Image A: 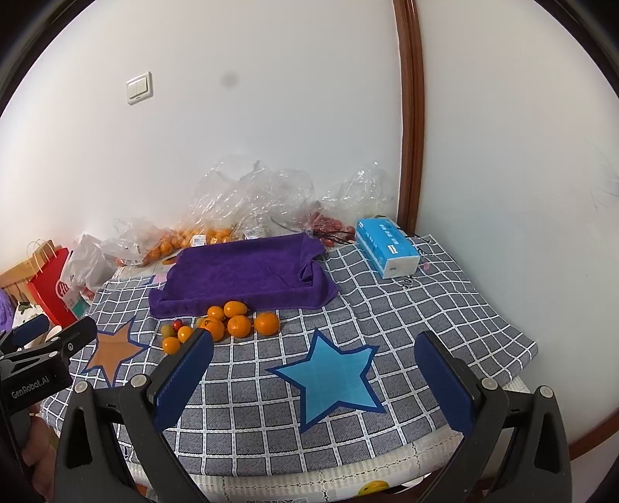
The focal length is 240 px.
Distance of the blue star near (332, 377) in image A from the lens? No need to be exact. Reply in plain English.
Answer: The blue star near (332, 377) in image A lies at roughly 313 millimeters from the camera.
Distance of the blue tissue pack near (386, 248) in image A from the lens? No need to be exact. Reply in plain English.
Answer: The blue tissue pack near (386, 248) in image A has a depth from the camera of 471 millimeters.
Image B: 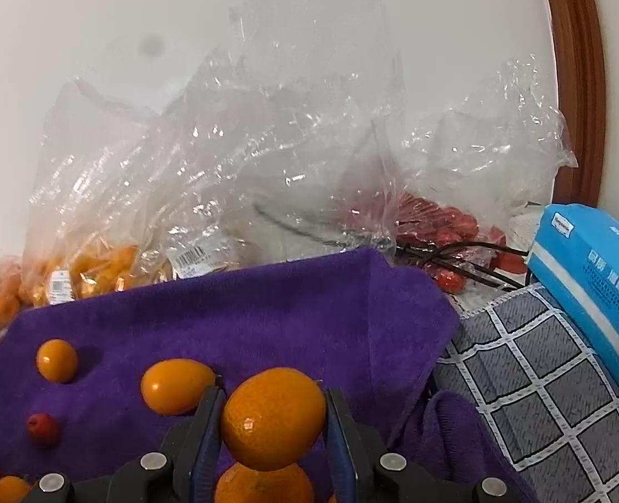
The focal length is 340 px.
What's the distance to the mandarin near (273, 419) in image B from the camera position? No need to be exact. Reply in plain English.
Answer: The distance between the lens and the mandarin near (273, 419) in image B is 88 millimeters.
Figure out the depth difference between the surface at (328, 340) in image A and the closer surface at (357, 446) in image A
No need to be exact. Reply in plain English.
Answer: Subtracting the depth of the surface at (357, 446) in image A from that of the surface at (328, 340) in image A gives 143 millimeters.
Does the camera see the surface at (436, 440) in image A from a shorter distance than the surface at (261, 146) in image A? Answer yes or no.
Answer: yes
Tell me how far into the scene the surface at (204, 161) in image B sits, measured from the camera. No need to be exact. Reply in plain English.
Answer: The surface at (204, 161) in image B has a depth from the camera of 248 millimeters.
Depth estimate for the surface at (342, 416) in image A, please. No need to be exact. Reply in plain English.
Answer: The distance between the lens and the surface at (342, 416) in image A is 265 millimeters.
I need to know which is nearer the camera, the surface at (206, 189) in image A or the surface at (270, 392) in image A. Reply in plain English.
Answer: Between the surface at (270, 392) in image A and the surface at (206, 189) in image A, the nearer to the camera turns out to be the surface at (270, 392) in image A.
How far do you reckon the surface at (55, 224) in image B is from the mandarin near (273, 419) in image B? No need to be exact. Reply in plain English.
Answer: The Euclidean distance from the surface at (55, 224) in image B to the mandarin near (273, 419) in image B measures 330 millimeters.
